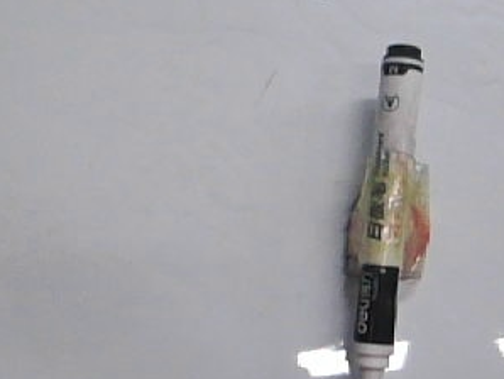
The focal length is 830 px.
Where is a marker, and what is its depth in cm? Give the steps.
Location: (389, 175)
Edges: (364, 222), (408, 226)
Size in the image = √((408 - 364)² + (226 - 222)²) = 44 px
True size ≈ 1.5 cm
Distance = focal length × true size / size in the image = 830 × 1.5 / 44 = 28.3 cm
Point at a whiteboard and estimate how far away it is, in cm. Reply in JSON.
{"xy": [85, 76], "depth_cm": 31.2}
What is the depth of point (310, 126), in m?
0.317
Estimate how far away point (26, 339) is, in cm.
29.7
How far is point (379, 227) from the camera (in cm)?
28.9
